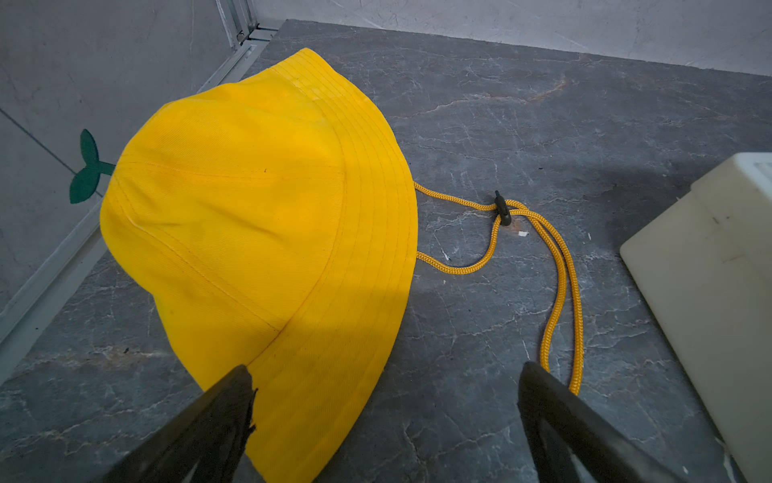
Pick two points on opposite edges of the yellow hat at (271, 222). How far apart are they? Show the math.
Actual span ≈ 20.2 cm
Opposite edges: (191, 97), (375, 384)
Span in the image = √((375 - 191)² + (384 - 97)²) = 341 px
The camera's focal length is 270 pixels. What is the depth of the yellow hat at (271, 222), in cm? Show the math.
Depth = focal length × actual span / span in the image = 270 × 20.2 / 341 = 16.0 cm
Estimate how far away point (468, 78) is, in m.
0.288
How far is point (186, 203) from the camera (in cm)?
15.8
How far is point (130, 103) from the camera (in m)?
0.251
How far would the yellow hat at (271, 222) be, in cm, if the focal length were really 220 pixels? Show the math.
Depth = focal length × actual span / span in the image = 220 × 20.2 / 341 = 13.0 cm
